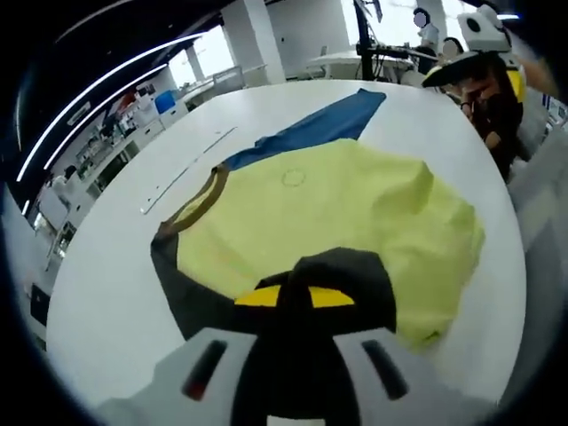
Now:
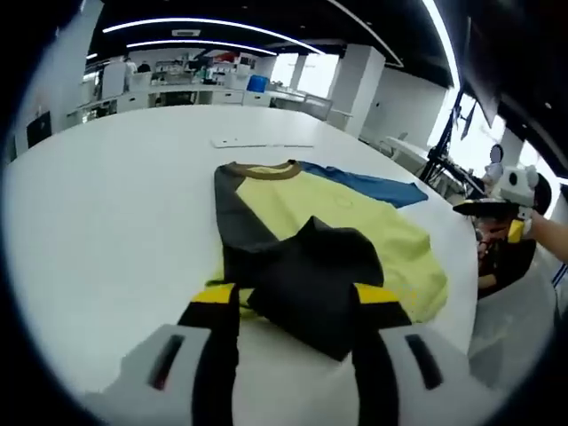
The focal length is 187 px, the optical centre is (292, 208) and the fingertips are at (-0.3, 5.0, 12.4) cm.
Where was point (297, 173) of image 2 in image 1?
[226, 180]
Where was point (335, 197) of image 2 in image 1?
[281, 175]
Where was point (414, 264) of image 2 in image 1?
[425, 215]
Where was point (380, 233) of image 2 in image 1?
[360, 194]
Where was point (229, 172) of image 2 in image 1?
[161, 244]
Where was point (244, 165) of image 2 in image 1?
[171, 219]
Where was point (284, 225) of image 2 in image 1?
[233, 274]
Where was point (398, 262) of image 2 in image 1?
[401, 230]
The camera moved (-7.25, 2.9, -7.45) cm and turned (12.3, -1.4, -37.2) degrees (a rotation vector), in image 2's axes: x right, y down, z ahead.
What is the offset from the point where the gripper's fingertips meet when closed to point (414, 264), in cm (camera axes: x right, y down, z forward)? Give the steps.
In image 1: (425, 215)
Lens distortion: noticeable, but triangulation still works here
Corrected for the turn = (425, 215) rotated by (-12.3, 1.4, 37.2) degrees = (395, 344)
Shift in y = 344 - 264 = 80 px
Pixels from centre = 344 - 208 = 136 px
Depth = (focal length * move down - pixels from centre * move ahead) / shift = (187 * 2.9 - 136 * (-7.45)) / 80 = (542.3 - (-1013.2)) / 80 = 1555.5 / 80 = 19.4 cm
Right of the camera ~ 15.7 cm
Down from the camera ~ 7.2 cm
Offset = (right, down, depth) - fingertips = (15.7, 7.2, 19.4) - (-0.3, 5.0, 12.4) = (16.0, 2.2, 7.0) cm
Between the fingers? no
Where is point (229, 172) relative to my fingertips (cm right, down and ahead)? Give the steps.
In image 1: (161, 244)
Lens distortion: too large to triangulate
Estimated depth ~ 27.9 cm
Right of the camera ~ -9.9 cm
Down from the camera ~ -5.7 cm
Offset = (right, down, depth) - fingertips = (-9.9, -5.7, 27.9) - (-0.3, 5.0, 12.4) = (-9.6, -10.7, 15.5) cm
Between the fingers? no
